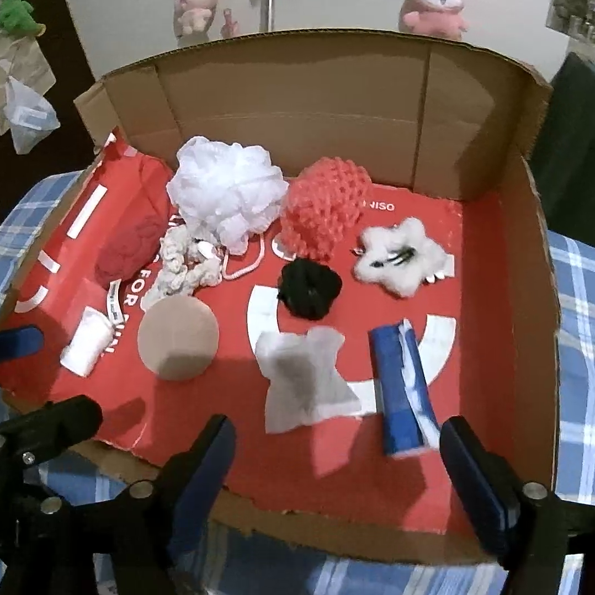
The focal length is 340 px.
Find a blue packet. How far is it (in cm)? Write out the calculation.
Pixel: (399, 388)
Edges: (376, 392), (427, 384)
Size in the image = √((427 − 376)² + (392 − 384)²) = 52 px
True size ≈ 2.9 cm
Depth = focal length × true size ÷ size in the image = 340 × 2.9 ÷ 52 = 19.0 cm
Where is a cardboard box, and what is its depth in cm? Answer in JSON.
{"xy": [531, 310], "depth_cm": 15.7}
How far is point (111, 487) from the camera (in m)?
0.164
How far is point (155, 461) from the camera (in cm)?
17.0
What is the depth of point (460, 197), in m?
0.258
